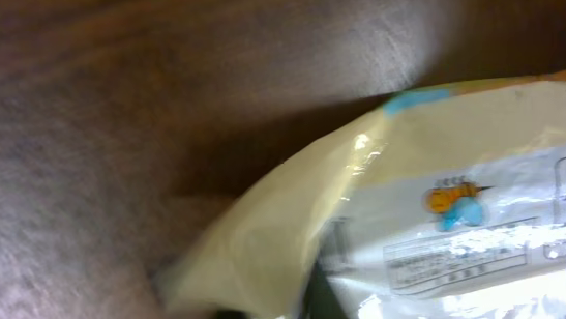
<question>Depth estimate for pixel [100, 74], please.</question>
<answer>The depth is 62 millimeters.</answer>
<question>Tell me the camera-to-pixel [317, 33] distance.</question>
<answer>Roughly 74 millimeters.</answer>
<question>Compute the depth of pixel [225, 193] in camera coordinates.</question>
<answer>It's roughly 87 millimeters from the lens.</answer>
